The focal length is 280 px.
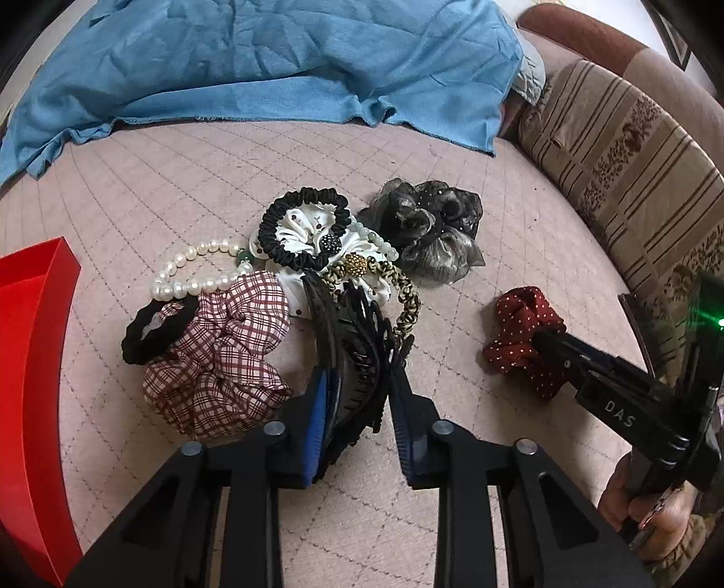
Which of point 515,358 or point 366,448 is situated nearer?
point 366,448

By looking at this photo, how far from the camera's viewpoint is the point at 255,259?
17.3 centimetres

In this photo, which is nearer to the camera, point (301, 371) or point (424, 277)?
point (301, 371)

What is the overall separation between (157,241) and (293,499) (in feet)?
0.63

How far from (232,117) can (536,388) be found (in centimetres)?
43.6

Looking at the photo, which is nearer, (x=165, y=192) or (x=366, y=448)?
(x=366, y=448)

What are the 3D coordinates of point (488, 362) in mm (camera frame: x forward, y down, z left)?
(184, 42, -93)

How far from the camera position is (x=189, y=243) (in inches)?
6.72

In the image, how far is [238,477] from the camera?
0.185 feet

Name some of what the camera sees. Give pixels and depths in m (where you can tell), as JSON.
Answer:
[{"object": "plaid scrunchie", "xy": [216, 362], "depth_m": 0.113}, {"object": "red tray", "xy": [31, 362]}]

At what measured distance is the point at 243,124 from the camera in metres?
0.27

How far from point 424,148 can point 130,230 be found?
0.36 metres

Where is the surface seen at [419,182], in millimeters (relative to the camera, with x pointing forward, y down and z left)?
(279, -133, -66)

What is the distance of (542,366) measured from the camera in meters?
0.16

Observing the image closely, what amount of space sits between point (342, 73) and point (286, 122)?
13.4 cm

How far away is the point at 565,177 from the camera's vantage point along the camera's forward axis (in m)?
0.43

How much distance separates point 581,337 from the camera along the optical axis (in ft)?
0.73

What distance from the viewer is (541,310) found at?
0.19m
